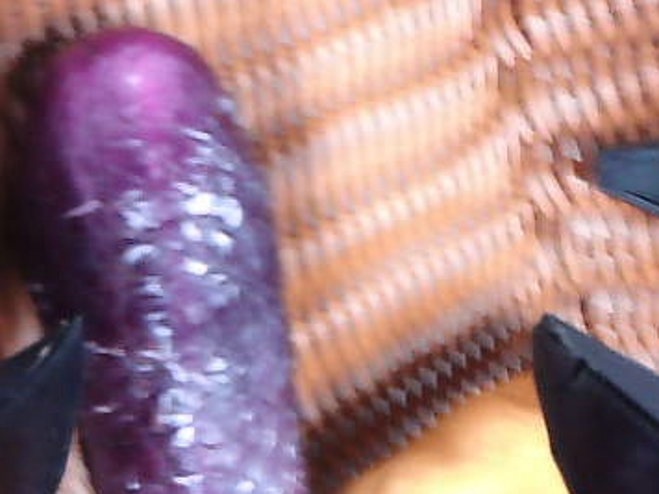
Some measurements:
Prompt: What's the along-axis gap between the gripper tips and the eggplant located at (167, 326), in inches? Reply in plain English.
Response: Counting only the direction the gripper points, the eggplant located at (167, 326) is ahead of the jaw tips by 0.3 in.

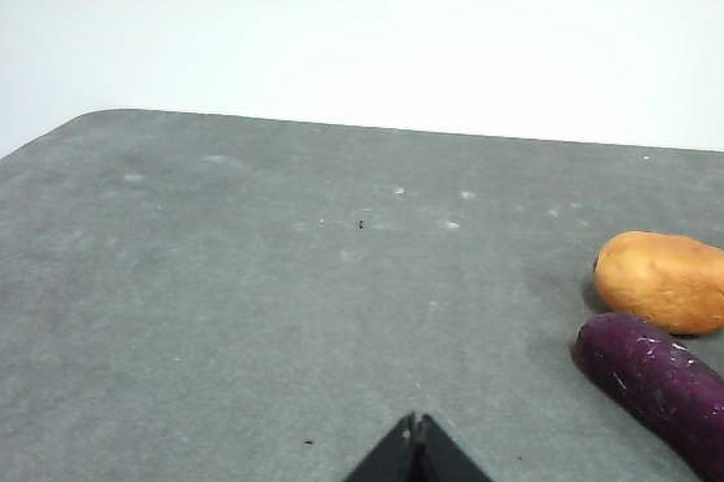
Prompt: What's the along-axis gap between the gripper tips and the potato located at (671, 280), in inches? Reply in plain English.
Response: Counting only the direction the gripper points, the potato located at (671, 280) is ahead of the jaw tips by 8.8 in.

